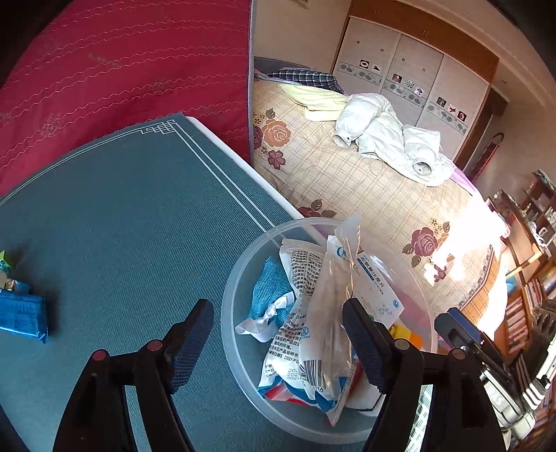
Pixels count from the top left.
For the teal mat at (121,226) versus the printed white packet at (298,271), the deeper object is the teal mat.
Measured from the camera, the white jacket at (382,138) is 29.9 inches away.
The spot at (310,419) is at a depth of 4.8 inches.
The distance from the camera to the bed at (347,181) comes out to 31.7 inches.
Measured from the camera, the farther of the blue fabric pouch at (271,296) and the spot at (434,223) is the spot at (434,223).
